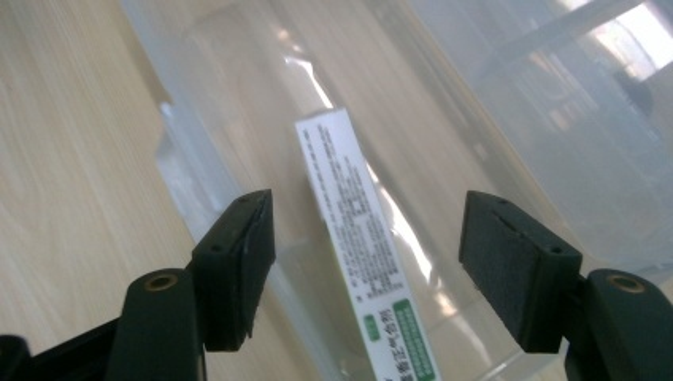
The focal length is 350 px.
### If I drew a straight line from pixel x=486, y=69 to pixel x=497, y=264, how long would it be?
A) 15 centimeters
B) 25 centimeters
B) 25 centimeters

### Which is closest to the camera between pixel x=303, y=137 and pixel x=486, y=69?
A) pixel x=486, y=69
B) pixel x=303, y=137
B) pixel x=303, y=137

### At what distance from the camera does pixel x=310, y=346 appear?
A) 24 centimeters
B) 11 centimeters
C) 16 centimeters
A) 24 centimeters

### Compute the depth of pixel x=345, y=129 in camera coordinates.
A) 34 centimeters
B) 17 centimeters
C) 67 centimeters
B) 17 centimeters

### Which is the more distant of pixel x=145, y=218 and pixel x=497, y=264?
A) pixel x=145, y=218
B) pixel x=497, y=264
A) pixel x=145, y=218

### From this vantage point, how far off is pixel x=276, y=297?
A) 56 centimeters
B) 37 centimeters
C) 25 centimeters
C) 25 centimeters

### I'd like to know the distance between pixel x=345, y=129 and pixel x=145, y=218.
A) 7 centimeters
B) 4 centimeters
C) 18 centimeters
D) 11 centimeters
C) 18 centimeters

